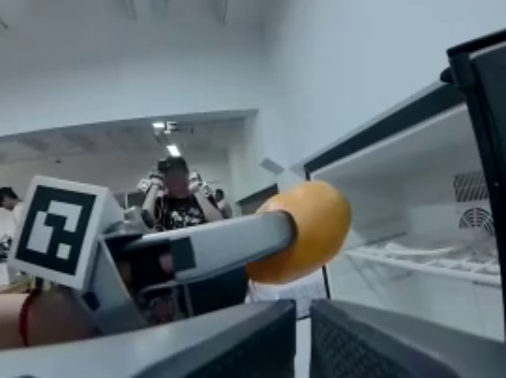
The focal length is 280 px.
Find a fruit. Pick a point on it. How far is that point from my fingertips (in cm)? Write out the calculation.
Where the fingertips would meet: pixel (274, 299), depth ≈ 10.7 cm
Fruit: pixel (306, 231), depth ≈ 18.1 cm
Forward = object depth − fingertip depth = 18.1 − 10.7 = 7.4 cm
Right of the fingertips ≈ 1.6 cm
Down from the fingertips ≈ -1.1 cm
Straight-line distance = √(forward² + right² + down²) = √(7.4² + 1.6² + (-1.1)²) = 7.7 cm
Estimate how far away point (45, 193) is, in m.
0.146
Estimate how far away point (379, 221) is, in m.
0.540
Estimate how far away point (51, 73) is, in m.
2.016
